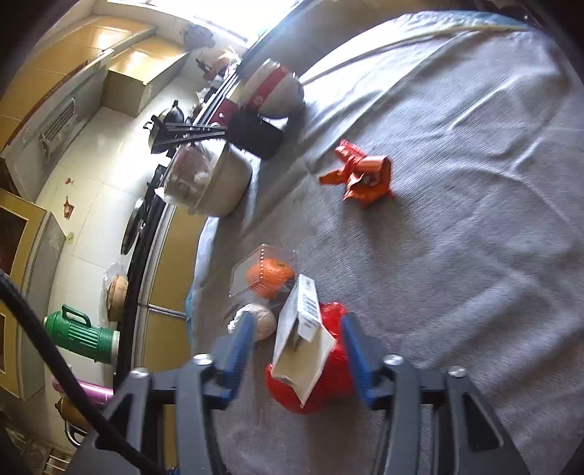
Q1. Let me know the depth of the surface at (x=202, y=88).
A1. Roughly 151.2 centimeters.

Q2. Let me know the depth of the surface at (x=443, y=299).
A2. Roughly 11.7 centimeters.

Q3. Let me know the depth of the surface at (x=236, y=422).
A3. Roughly 23.2 centimeters.

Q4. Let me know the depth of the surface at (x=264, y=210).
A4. Roughly 33.7 centimeters.

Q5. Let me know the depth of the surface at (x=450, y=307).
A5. Roughly 11.2 centimeters.

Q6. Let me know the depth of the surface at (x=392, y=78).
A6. Roughly 19.9 centimeters.

